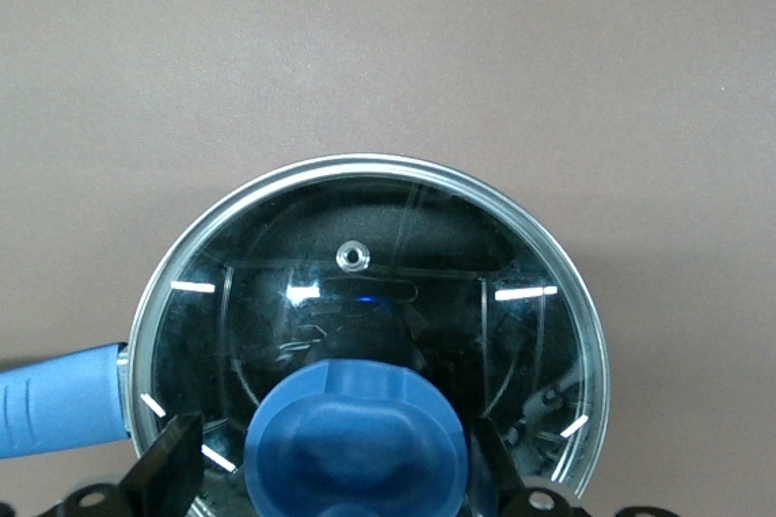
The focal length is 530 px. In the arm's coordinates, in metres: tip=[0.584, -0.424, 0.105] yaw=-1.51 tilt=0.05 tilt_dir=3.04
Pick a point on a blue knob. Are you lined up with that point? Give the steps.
Blue knob: pixel (356, 453)
Where the gripper would land: (333, 434)
Gap right in the image ≈ 0.008 m
Gap up in the image ≈ 0.007 m (measured parallel to the ground, though from here the point appears below the landing spot)
Image right, in the arm's axes = (cos(yaw), sin(yaw)) = (cos(-1.51), sin(-1.51)) = (0.061, -0.998)
Image up, in the arm's axes = (-sin(yaw), cos(yaw)) = (0.998, 0.061)
Move = gap right * image right + gap up * image up = 0.008 * (0.061, -0.998) + 0.007 * (0.998, 0.061) = (0.007, -0.008) m
New position = tip + move = (0.584, -0.424) + (0.007, -0.008) = (0.591, -0.432) m
Distance to move = sqrt(0.007^2 + (-0.008)^2) = 0.011 m
Lined up (within 0.02 m)? 0.011 < 0.02, so yes
